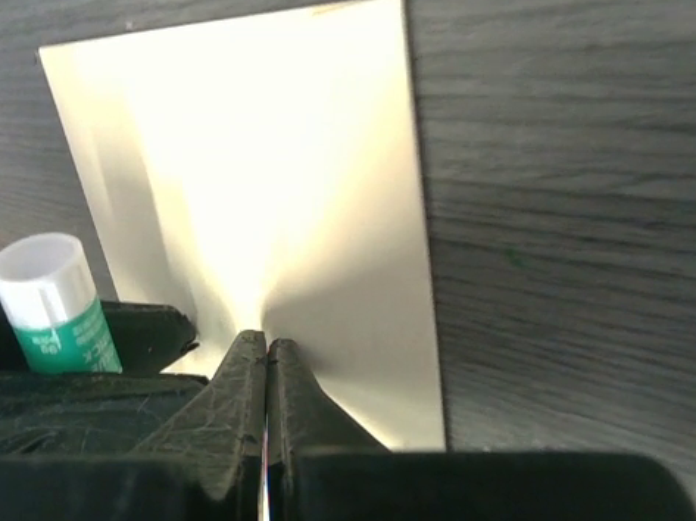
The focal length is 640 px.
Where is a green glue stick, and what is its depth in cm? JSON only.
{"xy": [38, 270], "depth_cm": 12.7}
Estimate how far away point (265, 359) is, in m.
0.131
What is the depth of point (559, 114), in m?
0.086
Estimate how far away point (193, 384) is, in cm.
14.6
